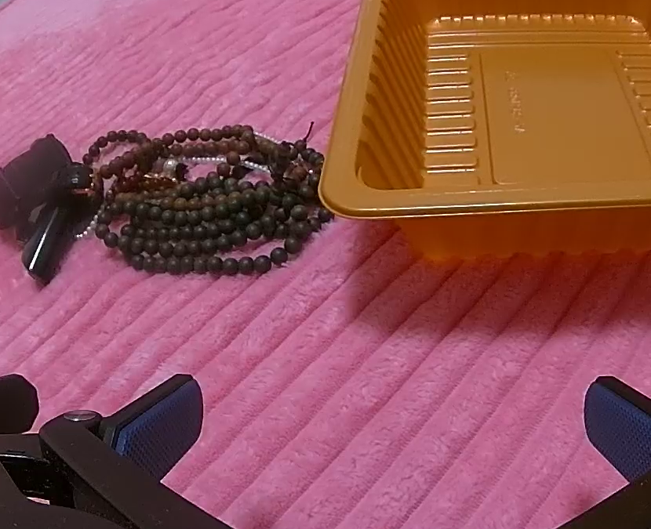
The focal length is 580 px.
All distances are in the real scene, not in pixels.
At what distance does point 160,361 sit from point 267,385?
5.3 centimetres

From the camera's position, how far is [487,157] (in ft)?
0.936

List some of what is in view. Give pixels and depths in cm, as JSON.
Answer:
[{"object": "empty shiny orange plastic tray", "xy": [590, 73], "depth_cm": 31.4}]

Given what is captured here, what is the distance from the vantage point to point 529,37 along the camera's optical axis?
0.347m

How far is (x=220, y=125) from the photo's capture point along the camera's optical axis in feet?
1.159

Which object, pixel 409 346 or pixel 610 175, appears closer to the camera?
pixel 409 346

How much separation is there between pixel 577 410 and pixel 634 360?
0.103 feet

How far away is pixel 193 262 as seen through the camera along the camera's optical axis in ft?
0.907

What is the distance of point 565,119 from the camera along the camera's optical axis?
293 millimetres

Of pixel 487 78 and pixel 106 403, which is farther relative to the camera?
pixel 487 78

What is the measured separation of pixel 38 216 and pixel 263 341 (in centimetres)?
17.2

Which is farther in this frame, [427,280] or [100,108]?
[100,108]

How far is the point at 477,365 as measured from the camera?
0.214m

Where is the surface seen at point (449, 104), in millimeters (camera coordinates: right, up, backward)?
(69, 90, -317)

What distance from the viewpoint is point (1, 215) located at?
0.325m

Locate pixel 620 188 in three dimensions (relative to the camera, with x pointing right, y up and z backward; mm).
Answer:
(100, 26, -180)

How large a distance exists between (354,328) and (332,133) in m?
0.079

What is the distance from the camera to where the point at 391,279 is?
24.8cm
